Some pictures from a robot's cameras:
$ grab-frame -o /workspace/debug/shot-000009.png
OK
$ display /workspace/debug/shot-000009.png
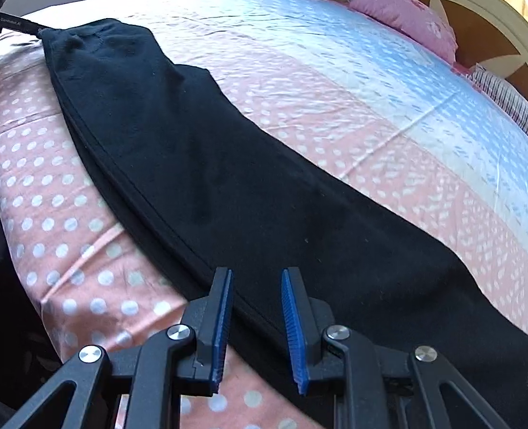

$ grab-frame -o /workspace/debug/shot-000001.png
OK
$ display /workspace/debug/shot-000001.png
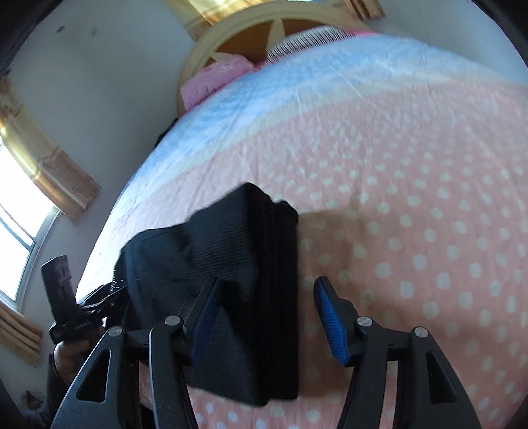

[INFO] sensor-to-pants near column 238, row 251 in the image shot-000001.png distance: 4.8 inches
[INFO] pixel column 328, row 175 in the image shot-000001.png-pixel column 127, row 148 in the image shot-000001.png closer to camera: Pixel column 328, row 175 in the image shot-000001.png
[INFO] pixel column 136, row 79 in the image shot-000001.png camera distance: 57.4 inches
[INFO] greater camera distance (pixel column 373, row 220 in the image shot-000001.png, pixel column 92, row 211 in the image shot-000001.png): Pixel column 92, row 211 in the image shot-000001.png
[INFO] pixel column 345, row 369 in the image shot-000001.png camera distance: 3.2 inches
